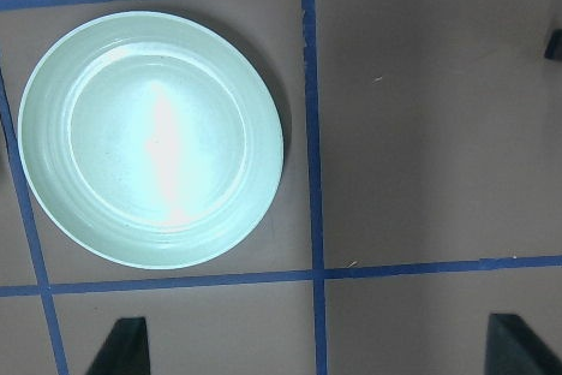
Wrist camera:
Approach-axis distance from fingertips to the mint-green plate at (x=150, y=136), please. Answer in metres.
About 0.283 m, forward only.
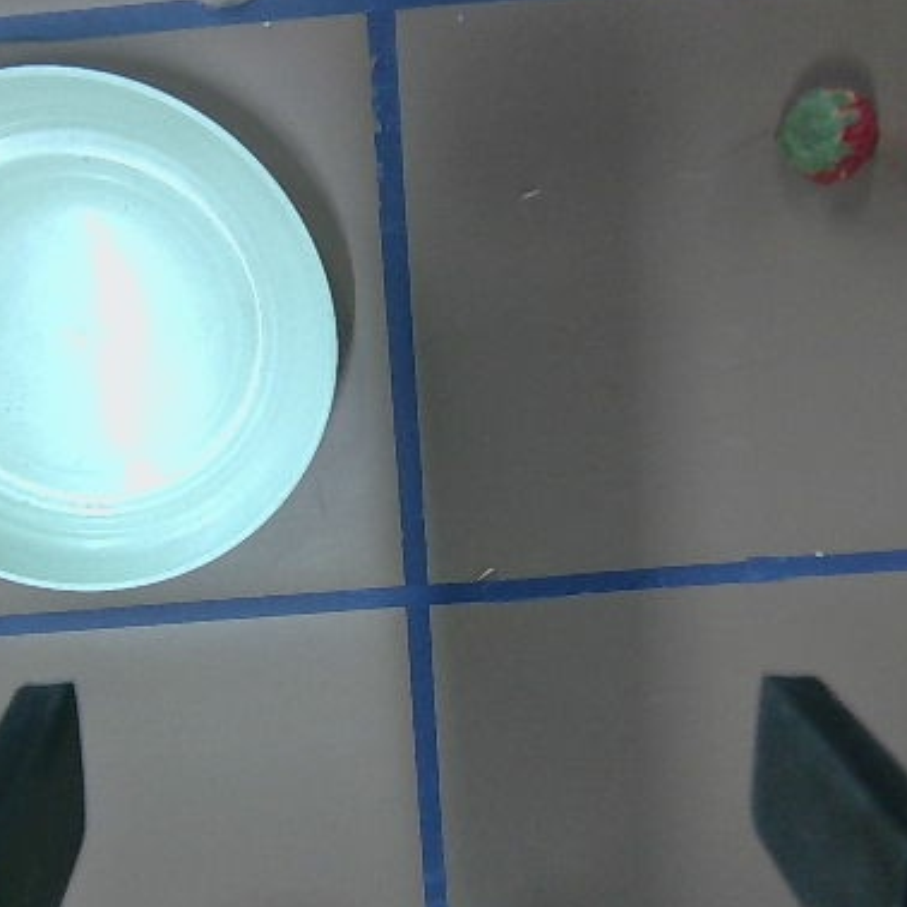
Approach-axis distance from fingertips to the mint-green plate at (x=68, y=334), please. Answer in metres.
About 0.275 m, forward only.
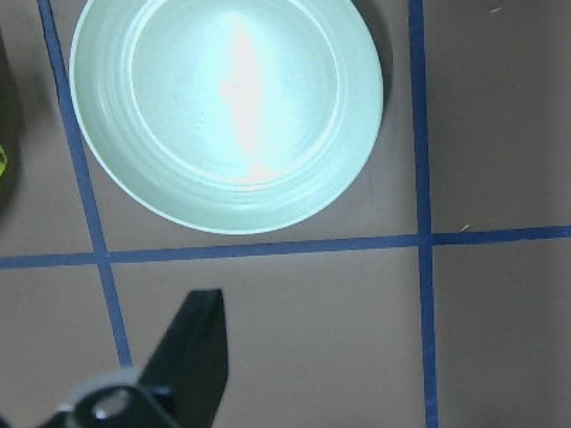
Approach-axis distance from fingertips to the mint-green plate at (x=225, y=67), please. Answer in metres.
About 0.281 m, forward only.
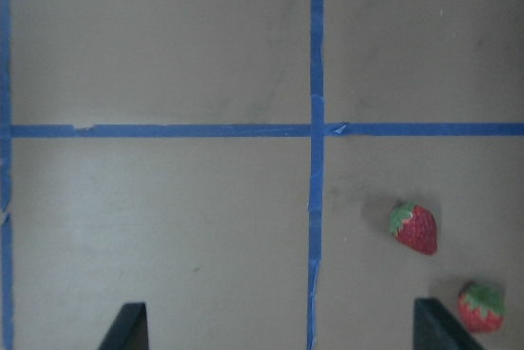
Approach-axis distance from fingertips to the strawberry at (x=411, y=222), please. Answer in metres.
About 0.156 m, forward only.
